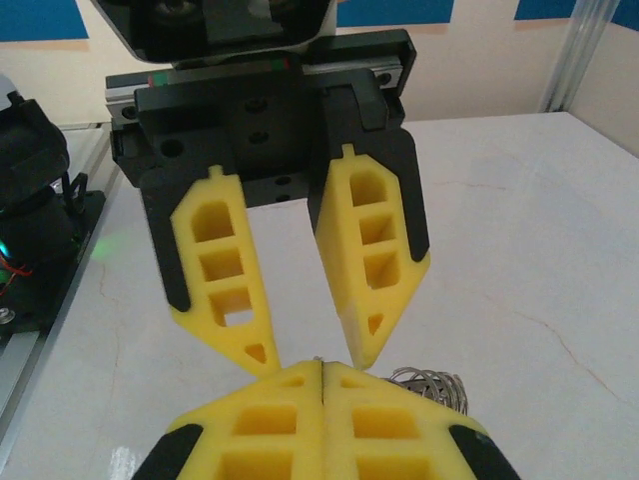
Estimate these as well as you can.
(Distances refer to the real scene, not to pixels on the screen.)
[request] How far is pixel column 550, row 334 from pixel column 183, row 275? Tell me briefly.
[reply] Around 13 inches.
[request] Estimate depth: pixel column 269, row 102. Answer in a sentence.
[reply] That's 5 inches.
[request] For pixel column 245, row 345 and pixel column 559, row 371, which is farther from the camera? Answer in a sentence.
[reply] That's pixel column 559, row 371.
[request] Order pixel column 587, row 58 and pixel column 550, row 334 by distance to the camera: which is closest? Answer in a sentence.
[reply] Pretty sure it's pixel column 550, row 334.
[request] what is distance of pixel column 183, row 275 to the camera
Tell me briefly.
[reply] Around 4 inches.
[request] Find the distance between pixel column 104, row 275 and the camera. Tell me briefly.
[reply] Looks like 15 inches.
